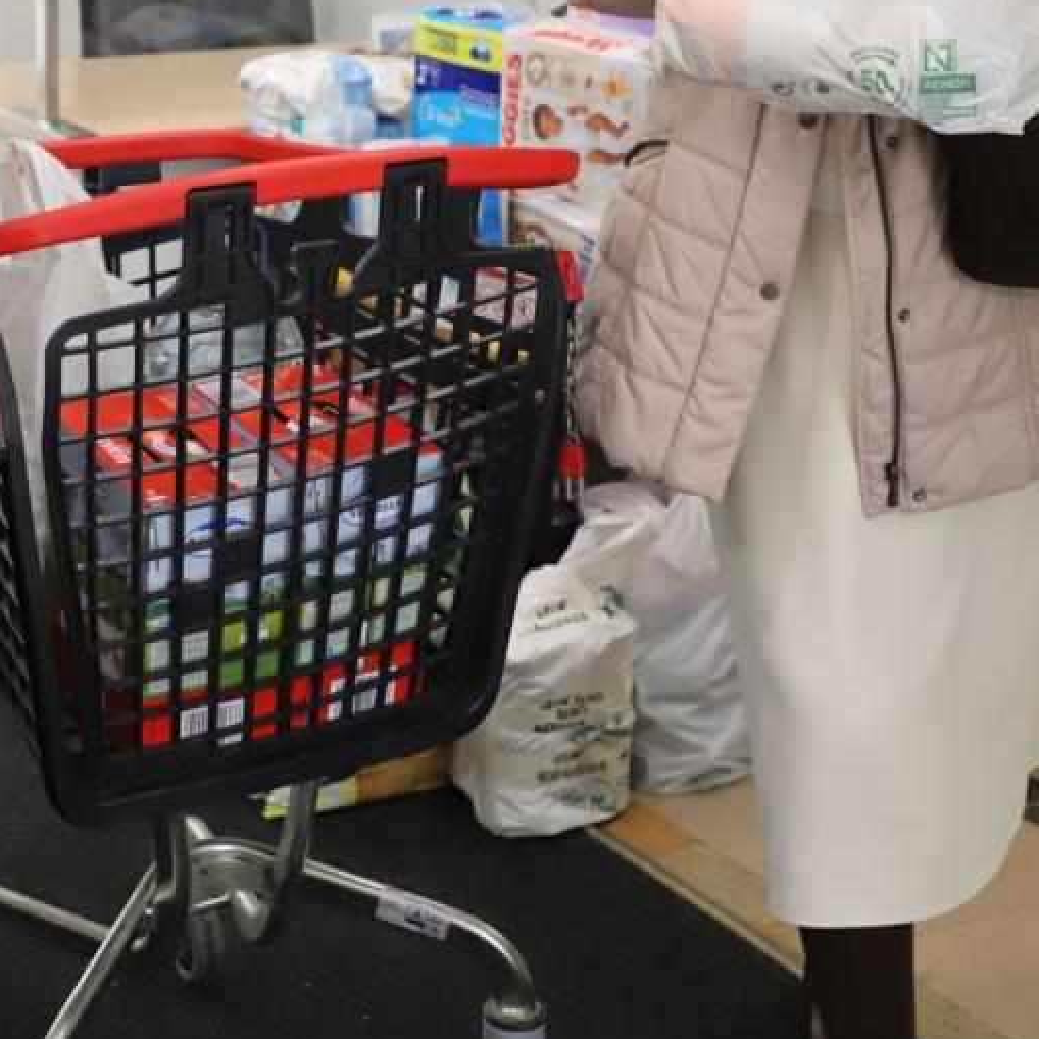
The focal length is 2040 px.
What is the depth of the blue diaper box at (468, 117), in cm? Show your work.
Edge pixels: (493, 8), (486, 244)
True size ≈ 30.9 cm
Size in the image = √((493 - 486)² + (244 - 8)²) = 236 px
Depth = focal length × true size / size in the image = 2040 × 30.9 / 236 = 267.1 cm
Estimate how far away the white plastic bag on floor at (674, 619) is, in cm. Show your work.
Edge pixels: (635, 483), (698, 793)
True size ≈ 39.7 cm
Size in the image = √((698 - 635)² + (793 - 483)²) = 316 px
Depth = focal length × true size / size in the image = 2040 × 39.7 / 316 = 256.3 cm
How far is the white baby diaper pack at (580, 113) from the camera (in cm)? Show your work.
Edge pixels: (588, 13), (588, 213)
True size ≈ 24.0 cm
Size in the image = 213 - 13 = 200 px
Depth = focal length × true size / size in the image = 2040 × 24.0 / 200 = 244.8 cm
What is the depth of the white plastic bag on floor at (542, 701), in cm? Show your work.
Edge pixels: (549, 566), (532, 839)
True size ≈ 32.4 cm
Size in the image = √((549 - 532)² + (839 - 566)²) = 274 px
Depth = focal length × true size / size in the image = 2040 × 32.4 / 274 = 241.2 cm
